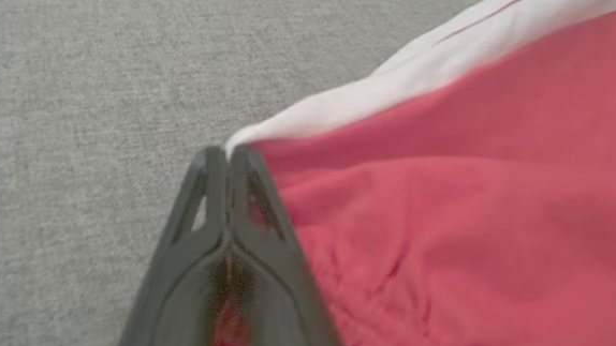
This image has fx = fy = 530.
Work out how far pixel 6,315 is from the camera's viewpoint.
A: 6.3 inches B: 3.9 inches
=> B
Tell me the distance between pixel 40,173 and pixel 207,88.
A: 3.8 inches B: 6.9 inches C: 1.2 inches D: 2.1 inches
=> D
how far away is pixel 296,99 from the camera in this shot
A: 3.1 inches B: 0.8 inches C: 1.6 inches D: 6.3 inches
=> D
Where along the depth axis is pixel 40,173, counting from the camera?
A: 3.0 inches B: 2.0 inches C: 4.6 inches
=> C
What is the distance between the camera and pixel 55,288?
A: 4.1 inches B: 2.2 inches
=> A
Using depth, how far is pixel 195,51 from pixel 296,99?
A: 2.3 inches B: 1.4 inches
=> B
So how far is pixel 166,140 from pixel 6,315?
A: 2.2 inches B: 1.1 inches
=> A
